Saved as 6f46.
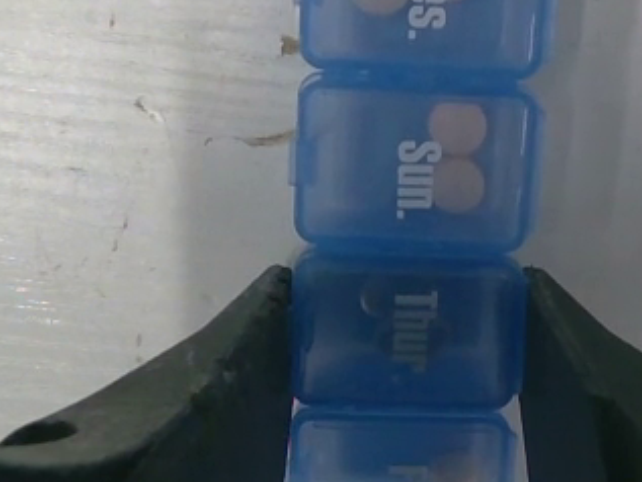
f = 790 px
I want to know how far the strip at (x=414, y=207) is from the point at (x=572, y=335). approximately 3.3 centimetres
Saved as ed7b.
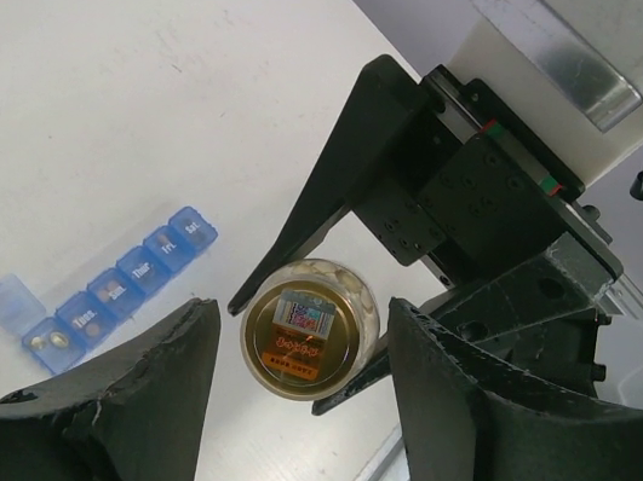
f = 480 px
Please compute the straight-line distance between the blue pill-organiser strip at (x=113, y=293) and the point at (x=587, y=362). approximately 36.4 centimetres
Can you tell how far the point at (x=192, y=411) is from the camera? approximately 11.5 centimetres
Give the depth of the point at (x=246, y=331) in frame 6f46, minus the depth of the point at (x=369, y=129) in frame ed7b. -4.7 centimetres
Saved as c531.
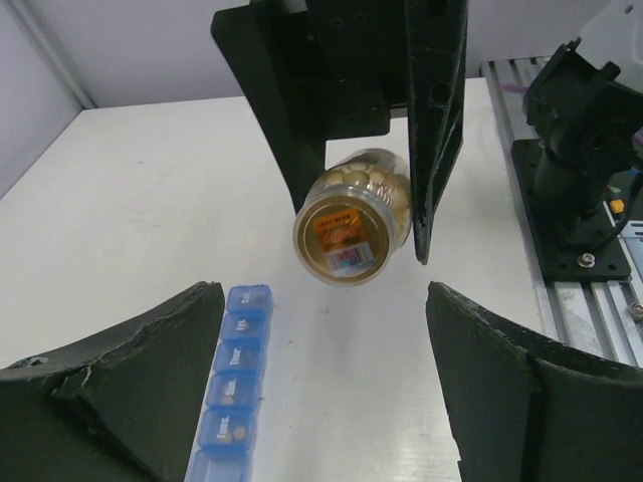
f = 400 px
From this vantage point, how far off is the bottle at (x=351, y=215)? approximately 14.7 centimetres
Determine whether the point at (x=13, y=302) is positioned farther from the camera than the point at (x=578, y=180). yes
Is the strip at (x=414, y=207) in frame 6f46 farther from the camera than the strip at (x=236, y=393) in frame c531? no
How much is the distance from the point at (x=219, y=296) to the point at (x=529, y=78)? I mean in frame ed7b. approximately 32.9 centimetres
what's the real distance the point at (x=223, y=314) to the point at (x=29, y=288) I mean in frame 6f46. approximately 5.5 centimetres
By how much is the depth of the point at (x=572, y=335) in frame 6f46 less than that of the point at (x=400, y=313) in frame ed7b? 2.4 centimetres
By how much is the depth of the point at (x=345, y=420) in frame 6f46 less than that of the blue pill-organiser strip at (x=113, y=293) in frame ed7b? 22.4 centimetres
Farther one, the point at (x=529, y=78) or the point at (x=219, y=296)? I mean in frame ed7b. the point at (x=219, y=296)
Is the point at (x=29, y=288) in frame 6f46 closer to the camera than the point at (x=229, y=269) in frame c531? yes
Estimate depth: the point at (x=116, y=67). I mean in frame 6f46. approximately 14.6 centimetres
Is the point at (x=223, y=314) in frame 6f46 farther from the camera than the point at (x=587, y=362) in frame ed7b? no
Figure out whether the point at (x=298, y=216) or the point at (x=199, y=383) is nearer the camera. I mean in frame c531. the point at (x=199, y=383)
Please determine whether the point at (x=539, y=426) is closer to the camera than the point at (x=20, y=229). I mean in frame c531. yes
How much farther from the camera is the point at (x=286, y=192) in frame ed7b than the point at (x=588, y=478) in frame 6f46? 40.4 centimetres
